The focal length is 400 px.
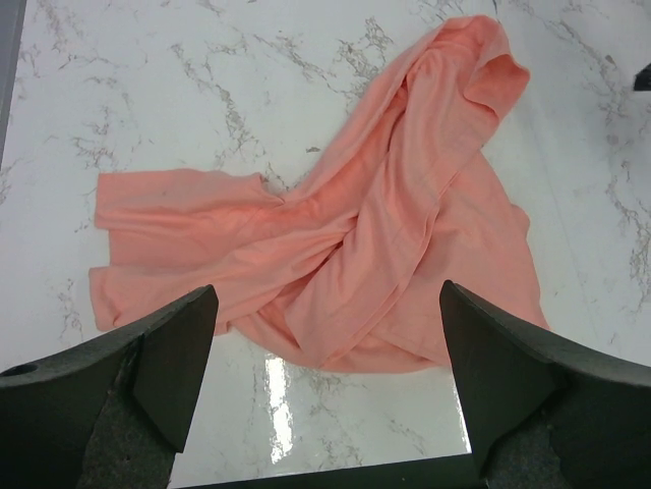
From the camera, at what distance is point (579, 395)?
6.7 centimetres

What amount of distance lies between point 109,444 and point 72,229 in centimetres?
40.2

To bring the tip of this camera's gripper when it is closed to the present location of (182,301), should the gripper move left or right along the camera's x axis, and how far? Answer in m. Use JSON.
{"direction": "left", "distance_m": 0.045}

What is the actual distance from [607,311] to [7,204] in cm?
61.3

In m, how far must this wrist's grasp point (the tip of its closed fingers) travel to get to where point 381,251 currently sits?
0.215

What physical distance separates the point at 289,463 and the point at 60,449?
31.3 centimetres

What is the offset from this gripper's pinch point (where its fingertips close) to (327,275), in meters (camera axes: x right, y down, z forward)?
(-0.002, 0.008, 0.206)

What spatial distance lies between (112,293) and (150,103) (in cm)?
23.0

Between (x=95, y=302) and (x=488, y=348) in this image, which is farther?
(x=95, y=302)

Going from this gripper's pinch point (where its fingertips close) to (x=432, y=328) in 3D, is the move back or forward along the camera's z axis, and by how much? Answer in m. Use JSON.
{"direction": "forward", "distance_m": 0.189}

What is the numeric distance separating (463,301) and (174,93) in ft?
1.449

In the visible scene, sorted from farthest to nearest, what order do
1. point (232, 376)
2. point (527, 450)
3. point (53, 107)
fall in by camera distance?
1. point (53, 107)
2. point (232, 376)
3. point (527, 450)

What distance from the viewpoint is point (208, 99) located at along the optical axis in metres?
0.451

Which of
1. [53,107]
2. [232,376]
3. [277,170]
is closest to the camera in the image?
[232,376]

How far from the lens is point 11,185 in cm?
42.5

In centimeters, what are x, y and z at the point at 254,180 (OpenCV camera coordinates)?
(-7.6, -6.5, 39.8)

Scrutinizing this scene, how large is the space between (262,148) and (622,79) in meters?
0.408

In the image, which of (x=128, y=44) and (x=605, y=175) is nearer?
(x=605, y=175)

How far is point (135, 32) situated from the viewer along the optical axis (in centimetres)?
48.4

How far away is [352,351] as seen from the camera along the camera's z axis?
1.130ft

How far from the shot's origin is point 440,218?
373mm

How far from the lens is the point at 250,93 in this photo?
1.483ft

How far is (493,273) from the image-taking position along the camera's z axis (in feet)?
1.158

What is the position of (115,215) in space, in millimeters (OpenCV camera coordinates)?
(-220, -31, 403)

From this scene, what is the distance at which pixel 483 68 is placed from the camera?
414 mm

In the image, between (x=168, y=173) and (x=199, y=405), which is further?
(x=168, y=173)

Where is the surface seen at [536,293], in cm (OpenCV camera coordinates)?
(18.3, 4.3, 35.3)
